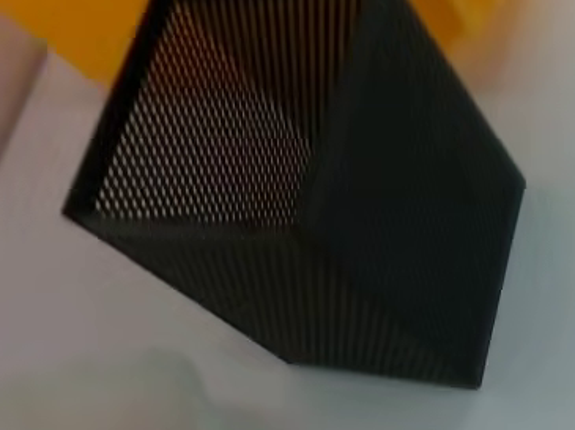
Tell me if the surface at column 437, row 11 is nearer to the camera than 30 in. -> Yes
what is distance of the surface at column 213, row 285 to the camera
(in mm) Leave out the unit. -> 255
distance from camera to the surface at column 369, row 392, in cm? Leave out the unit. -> 30.0
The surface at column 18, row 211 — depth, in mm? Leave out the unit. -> 436
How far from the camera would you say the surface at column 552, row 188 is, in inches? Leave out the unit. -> 11.8
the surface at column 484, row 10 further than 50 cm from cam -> No
